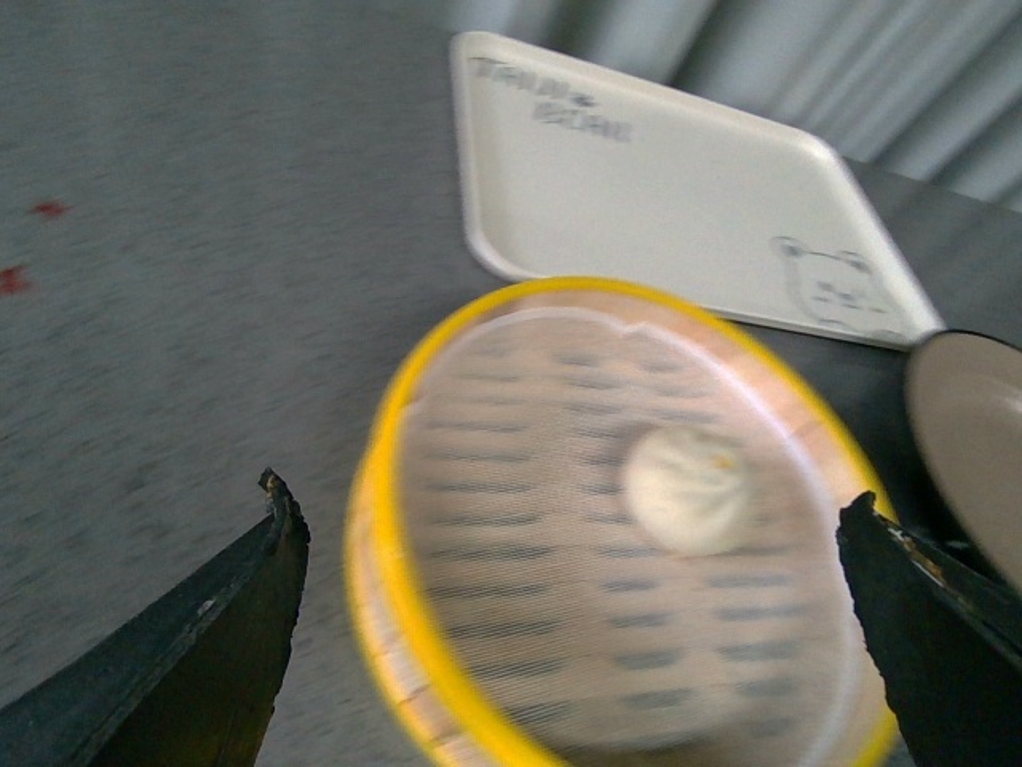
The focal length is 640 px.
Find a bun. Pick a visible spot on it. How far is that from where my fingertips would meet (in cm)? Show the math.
Where the fingertips would meet: pixel (566, 528), depth ≈ 10.2 cm
Bun: pixel (687, 489), depth ≈ 25.7 cm
Ahead = object depth − fingertip depth = 25.7 − 10.2 = 15.5 cm
Right of the fingertips ≈ 6.3 cm
Down from the fingertips ≈ 1.7 cm
Straight-line distance = √(ahead² + right² + down²) = √(15.5² + 6.3² + 1.7²) = 16.8 cm
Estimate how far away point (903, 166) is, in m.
0.686
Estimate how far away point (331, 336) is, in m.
0.315
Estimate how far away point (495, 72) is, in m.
0.534
